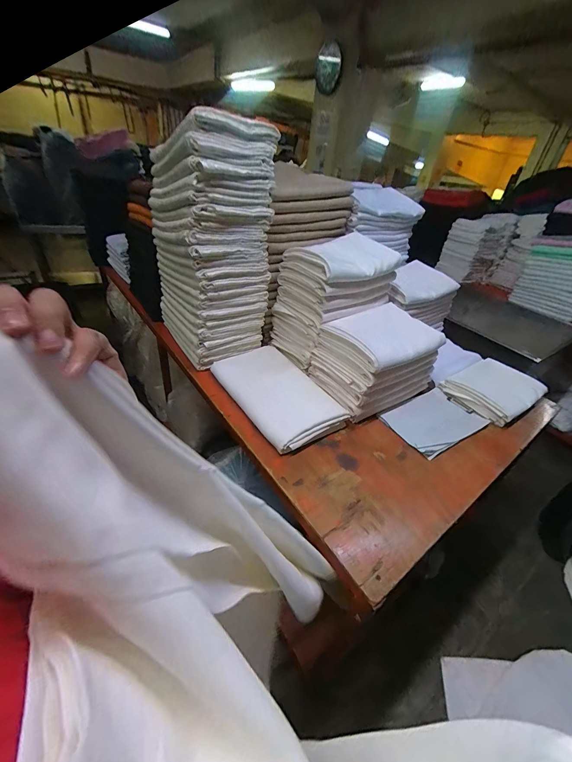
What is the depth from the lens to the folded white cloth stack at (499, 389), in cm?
116.3
